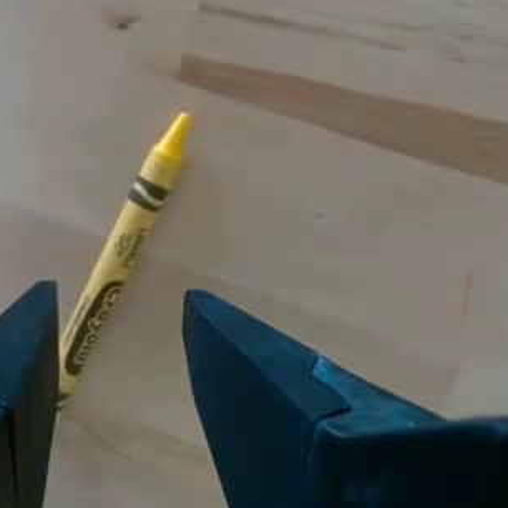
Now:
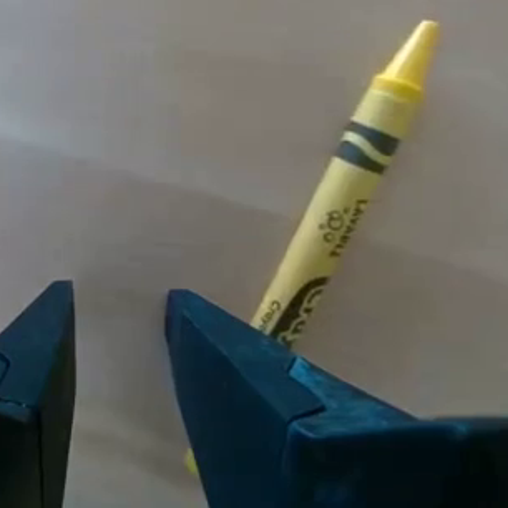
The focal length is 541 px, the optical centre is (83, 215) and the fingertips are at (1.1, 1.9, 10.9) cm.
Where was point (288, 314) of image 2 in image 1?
[94, 305]
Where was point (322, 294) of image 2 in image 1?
[119, 293]
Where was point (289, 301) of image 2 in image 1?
[95, 296]
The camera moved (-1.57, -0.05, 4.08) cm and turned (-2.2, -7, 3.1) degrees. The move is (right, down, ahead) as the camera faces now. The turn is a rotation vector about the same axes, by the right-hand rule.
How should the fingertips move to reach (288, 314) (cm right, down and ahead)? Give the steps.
Same point in image 1: (94, 305)
Lens distortion: small
Corrected for the turn = (94, 305) rotated by (2.2, 7, -3.1) degrees = (165, 282)
Parallax in x = 165 − 288 = -123 px
Pixels from centre = 165 − 83 = 82 px
Depth = (focal length × move right − pixels from centre × move ahead) / parallax = (541 × (-1.57) − 82 × 4.08) / (-123) = (-849.37 − 334.56) / (-123) = -1183.93 / (-123) = 9.6 cm
Right of the camera = (x − centre x) × depth / focal length = (288 − 83) × 9.6 / 541 = 3.6 cm
Down from the camera = (y − centre y) × depth / focal length = (314 − 215) × 9.6 / 541 = 1.8 cm
Offset = (right, down, depth) − fingertips = (3.6, 1.8, 9.6) − (1.1, 1.9, 10.9) = (2.5, -0.1, -1.3) cm
Between the fingers? maybe
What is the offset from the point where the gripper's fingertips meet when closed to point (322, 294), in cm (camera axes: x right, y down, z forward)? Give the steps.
Same point in image 1: (119, 293)
Lens distortion: small
Corrected for the turn = (119, 293) rotated by (2.2, 7, -3.1) degrees = (190, 269)
Parallax in x = 190 − 322 = -132 px
Pixels from centre = 190 − 83 = 107 px
Depth = (focal length × move right − pixels from centre × move ahead) / parallax = (541 × (-1.57) − 107 × 4.08) / (-132) = (-849.37 − 436.56) / (-132) = -1285.93 / (-132) = 9.7 cm
Right of the camera = (x − centre x) × depth / focal length = (322 − 83) × 9.7 / 541 = 4.3 cm
Down from the camera = (y − centre y) × depth / focal length = (294 − 215) × 9.7 / 541 = 1.4 cm
Offset = (right, down, depth) − fingertips = (4.3, 1.4, 9.7) − (1.1, 1.9, 10.9) = (3.2, -0.5, -1.2) cm
Between the fingers? maybe
